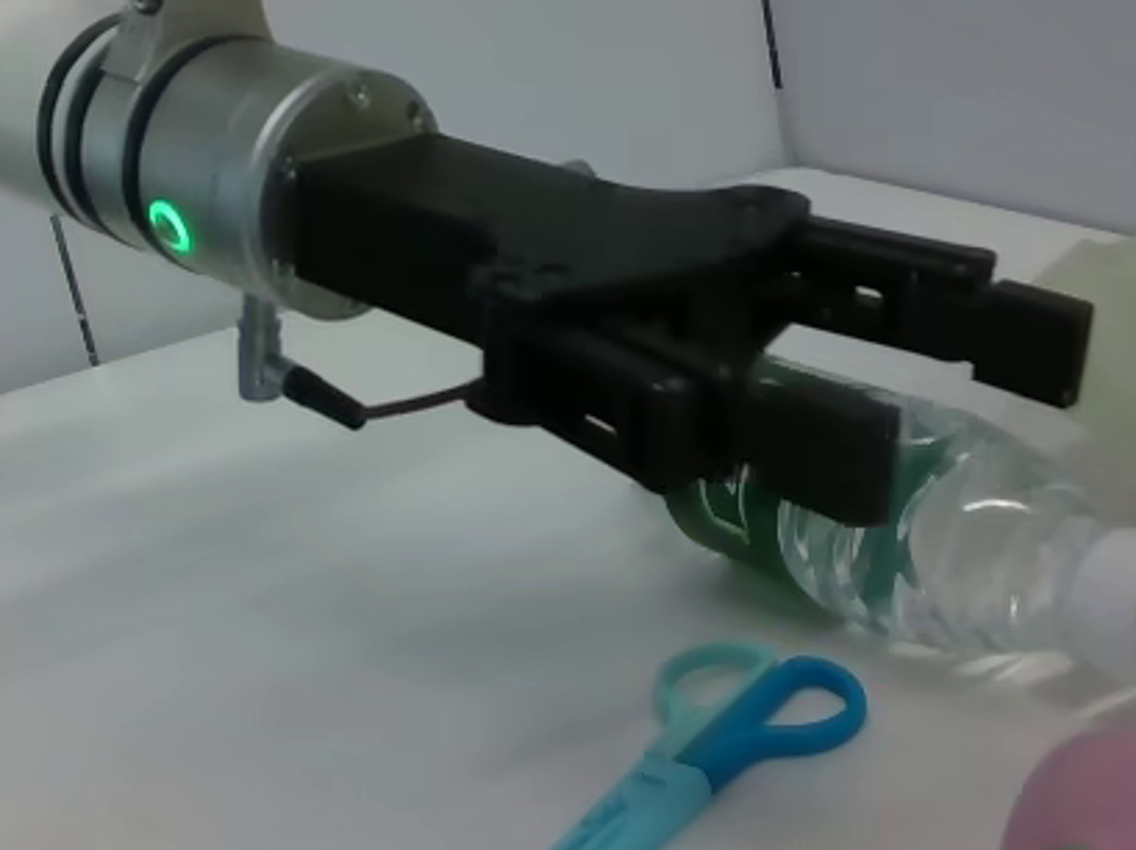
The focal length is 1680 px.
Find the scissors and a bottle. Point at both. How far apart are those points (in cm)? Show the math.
Scissors: pixel (712, 743), depth ~ 39.1 cm
Bottle: pixel (995, 556), depth ~ 38.7 cm
Gap across the image ~ 7.7 cm
Depth gap = 39.1 - 38.7 = 0.4 cm
Distance = sqrt(gap across the image**2 + depth gap**2) = sqrt(7.7**2 + 0.4**2) = 7.7 cm
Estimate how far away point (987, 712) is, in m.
0.40
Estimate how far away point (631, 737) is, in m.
0.42
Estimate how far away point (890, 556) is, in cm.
40.4
